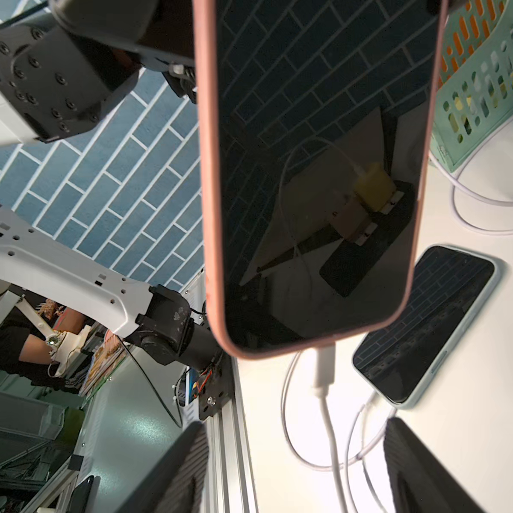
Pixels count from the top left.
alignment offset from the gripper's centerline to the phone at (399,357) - Right 0.10 m and down 0.10 m.
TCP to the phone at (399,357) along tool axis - 0.14 m.
